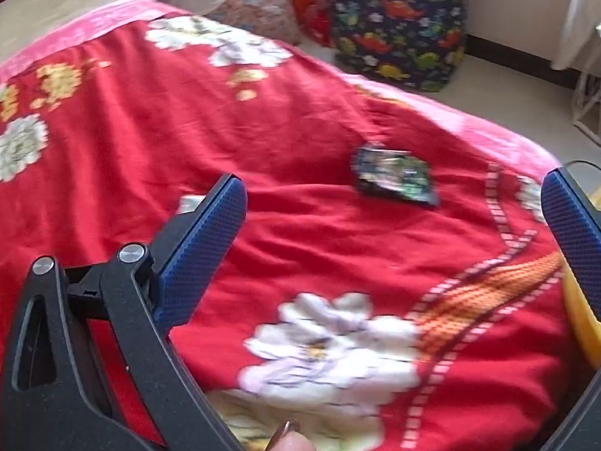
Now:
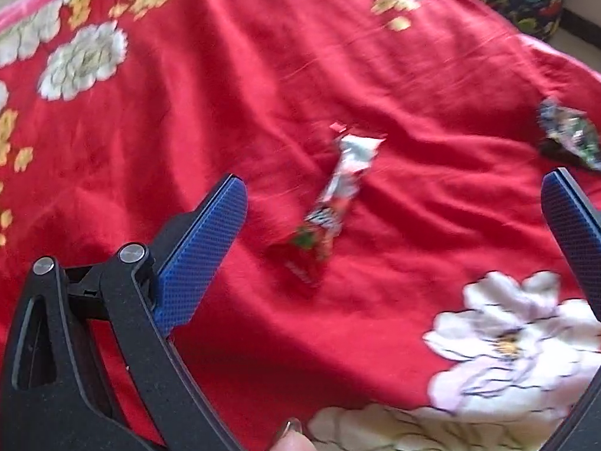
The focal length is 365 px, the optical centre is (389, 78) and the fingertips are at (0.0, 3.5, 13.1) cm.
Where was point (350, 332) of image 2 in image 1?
[190, 335]
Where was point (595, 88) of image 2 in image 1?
[424, 126]
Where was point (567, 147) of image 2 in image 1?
[383, 185]
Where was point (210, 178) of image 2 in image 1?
[102, 232]
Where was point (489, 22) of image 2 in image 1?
[328, 80]
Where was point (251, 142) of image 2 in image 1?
[125, 205]
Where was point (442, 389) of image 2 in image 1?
[250, 377]
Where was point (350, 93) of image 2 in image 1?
[200, 160]
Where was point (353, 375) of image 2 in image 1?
[191, 364]
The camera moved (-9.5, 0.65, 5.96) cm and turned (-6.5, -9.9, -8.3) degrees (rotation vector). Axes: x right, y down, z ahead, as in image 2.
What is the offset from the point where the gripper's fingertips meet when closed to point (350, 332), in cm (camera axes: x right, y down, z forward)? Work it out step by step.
In image 1: (190, 335)
Lens distortion: too large to triangulate
Depth by eye ≈ 13.2 cm
Right of the camera ≈ -1.7 cm
Down from the camera ≈ 11.2 cm
Offset = (right, down, depth) − fingertips = (-1.7, 11.2, 13.2) − (0.0, 3.5, 13.1) = (-1.7, 7.7, 0.1) cm
If I closed now, would that point be between the fingertips? no
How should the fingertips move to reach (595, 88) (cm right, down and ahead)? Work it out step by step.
In image 1: (424, 126)
Lens distortion: too large to triangulate
Depth by eye ≈ 28.7 cm
Right of the camera ≈ 18.4 cm
Down from the camera ≈ 0.9 cm
Offset = (right, down, depth) − fingertips = (18.4, 0.9, 28.7) − (0.0, 3.5, 13.1) = (18.4, -2.6, 15.6) cm
If I closed now, would that point be between the fingertips? no
